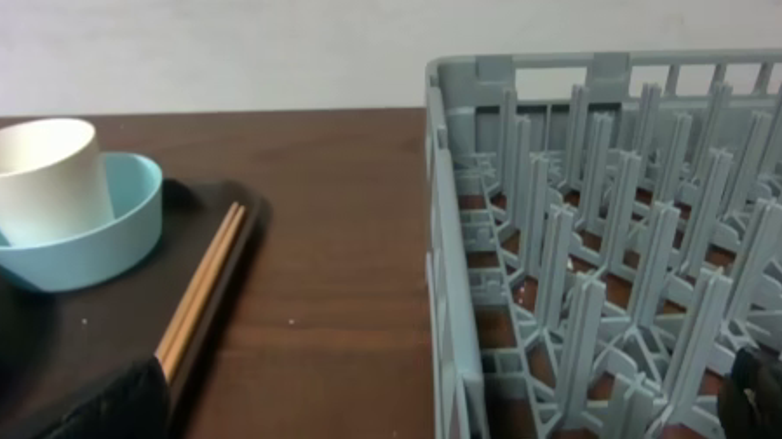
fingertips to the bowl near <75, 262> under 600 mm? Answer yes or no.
Yes
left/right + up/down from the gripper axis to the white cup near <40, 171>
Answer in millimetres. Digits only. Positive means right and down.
(-228, 50)
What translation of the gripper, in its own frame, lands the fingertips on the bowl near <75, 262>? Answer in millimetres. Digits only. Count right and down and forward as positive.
(-223, 109, 223)
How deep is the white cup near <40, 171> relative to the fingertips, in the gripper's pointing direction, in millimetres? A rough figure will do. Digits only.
225
